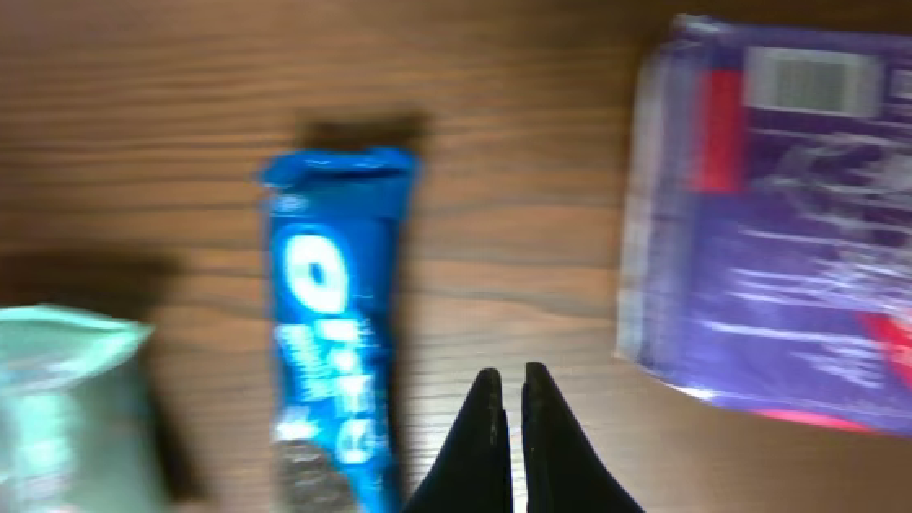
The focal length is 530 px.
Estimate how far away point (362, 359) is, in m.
0.20
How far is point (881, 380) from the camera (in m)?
0.15
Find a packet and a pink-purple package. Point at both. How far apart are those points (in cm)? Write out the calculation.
Packet: pixel (337, 202), depth ~ 18.9 cm
Pink-purple package: pixel (823, 293), depth ~ 15.5 cm
Offset across the image ~ 15.6 cm
Depth offset = 18.9 - 15.5 = 3.4 cm
Total distance = sqrt(offset across the image**2 + depth offset**2) = sqrt(15.6**2 + 3.4**2) = 16.0 cm
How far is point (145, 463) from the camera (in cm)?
21.4
